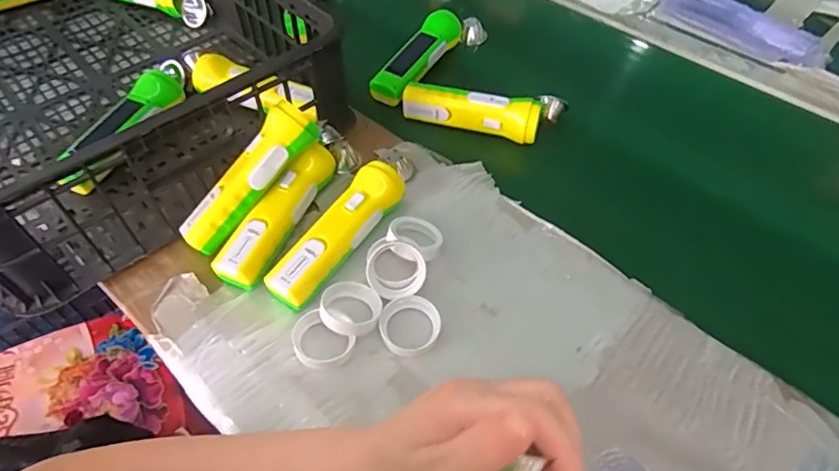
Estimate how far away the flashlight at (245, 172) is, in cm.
52.0
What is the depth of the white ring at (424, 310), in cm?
47.6
